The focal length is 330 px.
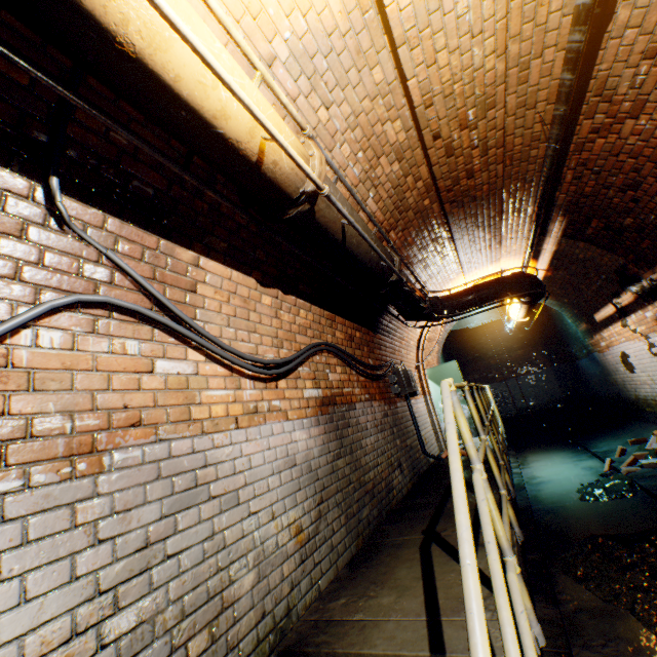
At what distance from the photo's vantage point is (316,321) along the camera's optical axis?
148 inches

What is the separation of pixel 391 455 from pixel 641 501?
3.86 m

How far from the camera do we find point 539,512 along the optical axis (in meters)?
5.48

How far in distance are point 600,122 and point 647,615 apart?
185 inches

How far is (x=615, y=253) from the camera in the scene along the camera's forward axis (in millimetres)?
5707

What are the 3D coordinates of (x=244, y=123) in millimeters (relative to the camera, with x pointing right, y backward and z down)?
(-411, -1614, -1006)

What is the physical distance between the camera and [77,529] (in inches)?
52.4

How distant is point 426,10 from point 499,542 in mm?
3472

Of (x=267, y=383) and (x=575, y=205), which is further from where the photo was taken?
(x=575, y=205)

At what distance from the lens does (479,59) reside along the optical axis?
2.79 metres

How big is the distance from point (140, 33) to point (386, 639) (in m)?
2.99

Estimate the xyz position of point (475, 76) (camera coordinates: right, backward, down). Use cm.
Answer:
(131, -293, -225)

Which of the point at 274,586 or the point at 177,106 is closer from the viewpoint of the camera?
the point at 177,106

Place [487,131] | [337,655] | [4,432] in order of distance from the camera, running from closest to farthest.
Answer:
[4,432]
[337,655]
[487,131]

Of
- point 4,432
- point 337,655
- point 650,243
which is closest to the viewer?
point 4,432

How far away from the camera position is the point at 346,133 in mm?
3062

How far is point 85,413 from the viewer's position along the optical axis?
1.48 m

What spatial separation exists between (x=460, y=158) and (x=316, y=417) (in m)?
3.41

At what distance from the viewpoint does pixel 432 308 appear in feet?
19.7

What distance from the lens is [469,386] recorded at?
3562 mm

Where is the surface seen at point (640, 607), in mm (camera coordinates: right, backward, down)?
(2730, -2879, 2443)

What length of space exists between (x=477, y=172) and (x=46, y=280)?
4582mm

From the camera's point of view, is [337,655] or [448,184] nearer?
[337,655]
